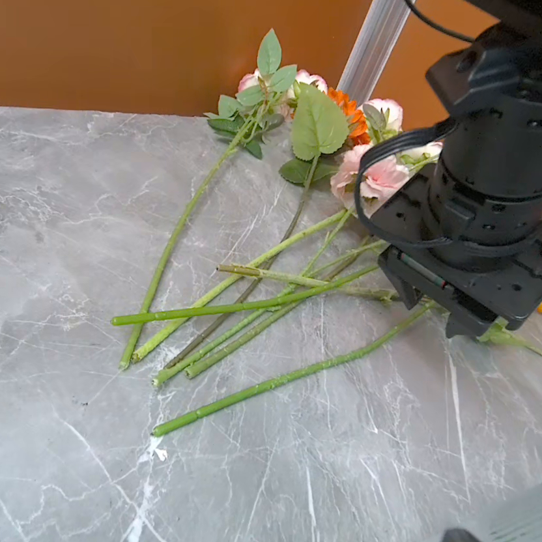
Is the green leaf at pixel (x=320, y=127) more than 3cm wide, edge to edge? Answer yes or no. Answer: yes
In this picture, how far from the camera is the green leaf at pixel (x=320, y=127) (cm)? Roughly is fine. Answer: approx. 55cm
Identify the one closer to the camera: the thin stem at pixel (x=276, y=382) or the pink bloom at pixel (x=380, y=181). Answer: the thin stem
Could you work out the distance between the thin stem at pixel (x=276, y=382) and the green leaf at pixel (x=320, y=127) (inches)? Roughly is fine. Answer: approx. 14in
